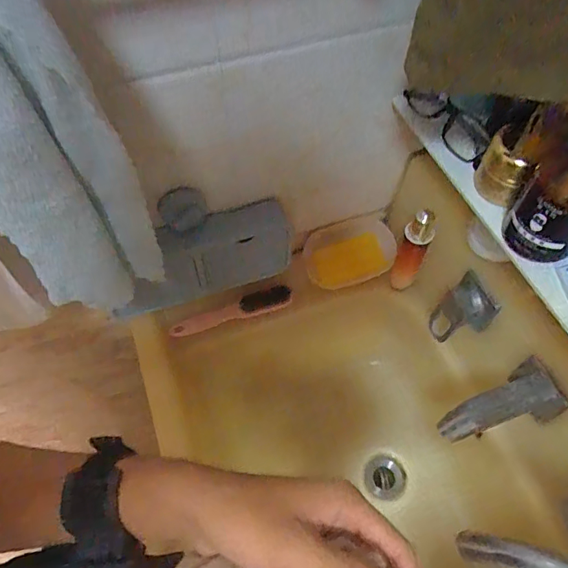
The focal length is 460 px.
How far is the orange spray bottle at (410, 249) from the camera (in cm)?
65.8
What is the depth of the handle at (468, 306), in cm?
61.0
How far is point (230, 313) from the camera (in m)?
0.689
